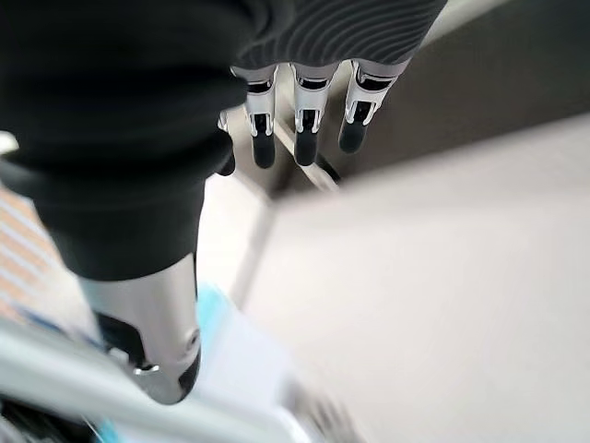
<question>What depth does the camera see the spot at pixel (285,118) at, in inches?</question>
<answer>About 37.7 inches.</answer>
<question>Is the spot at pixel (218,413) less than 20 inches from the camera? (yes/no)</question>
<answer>Yes</answer>
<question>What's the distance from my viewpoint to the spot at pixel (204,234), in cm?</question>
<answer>Its depth is about 109.1 centimeters.</answer>
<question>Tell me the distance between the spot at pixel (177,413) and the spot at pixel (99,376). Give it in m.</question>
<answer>My estimate is 0.107 meters.</answer>
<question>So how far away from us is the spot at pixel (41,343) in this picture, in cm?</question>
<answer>Looks like 29.9 centimeters.</answer>
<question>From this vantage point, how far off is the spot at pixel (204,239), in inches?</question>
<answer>Its depth is about 42.9 inches.</answer>
